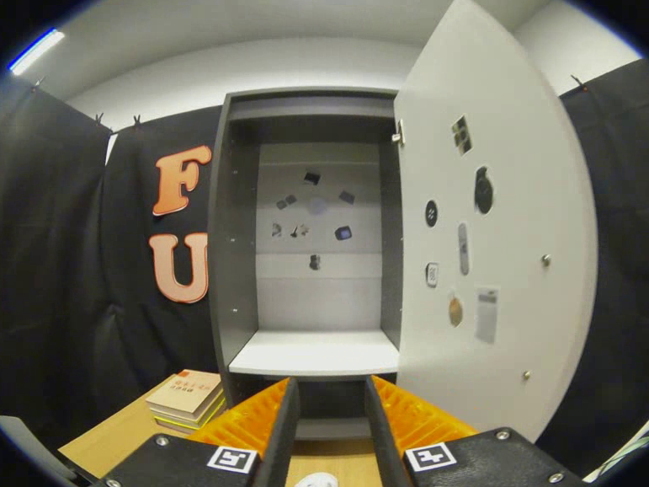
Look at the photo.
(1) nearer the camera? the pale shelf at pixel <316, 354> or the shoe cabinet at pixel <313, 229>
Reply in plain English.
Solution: Of the pale shelf at pixel <316, 354> and the shoe cabinet at pixel <313, 229>, nearest the camera position is the pale shelf.
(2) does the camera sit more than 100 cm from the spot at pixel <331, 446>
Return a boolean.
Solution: False
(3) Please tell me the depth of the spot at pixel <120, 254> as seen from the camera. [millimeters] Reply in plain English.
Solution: Along the camera's viewing axis, the spot at pixel <120, 254> is 919 mm out.
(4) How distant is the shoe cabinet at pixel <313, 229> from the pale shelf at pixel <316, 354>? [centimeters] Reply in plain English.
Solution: Measured point to point, the pale shelf at pixel <316, 354> and the shoe cabinet at pixel <313, 229> are 36.7 cm apart.
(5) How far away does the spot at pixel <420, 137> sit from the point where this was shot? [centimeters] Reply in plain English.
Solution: The range from the camera to the spot at pixel <420, 137> is 40.2 cm.
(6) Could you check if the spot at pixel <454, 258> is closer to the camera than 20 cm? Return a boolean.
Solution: False
